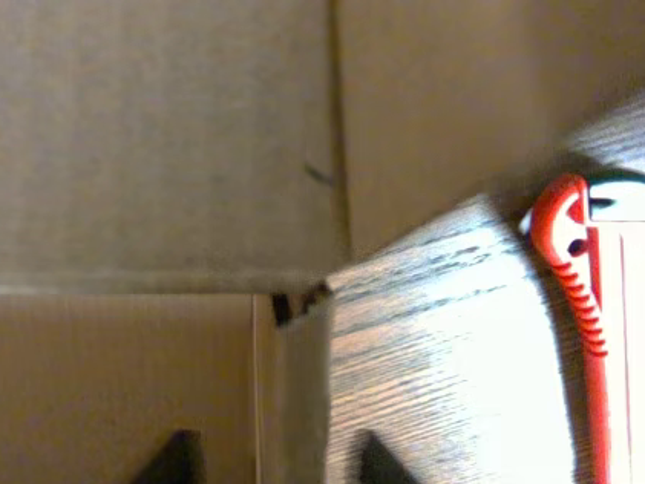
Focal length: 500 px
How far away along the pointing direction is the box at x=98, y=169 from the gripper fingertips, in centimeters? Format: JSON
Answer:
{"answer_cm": 6.0}
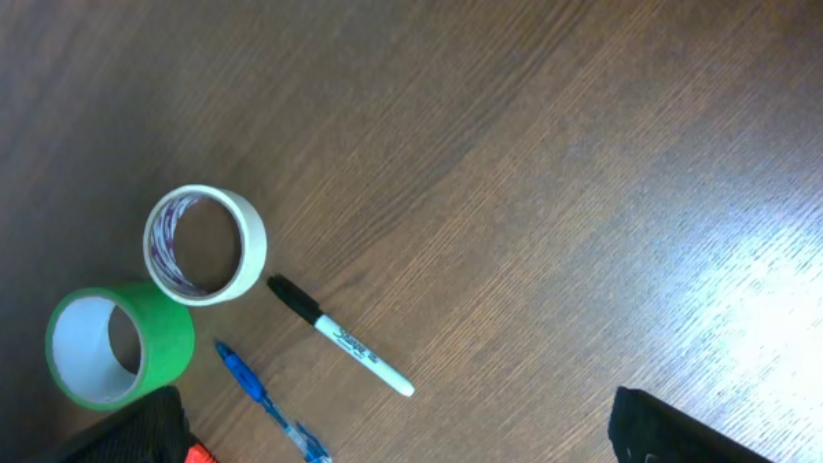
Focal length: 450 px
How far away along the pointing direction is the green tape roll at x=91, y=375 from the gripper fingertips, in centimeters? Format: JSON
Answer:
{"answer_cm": 19.5}
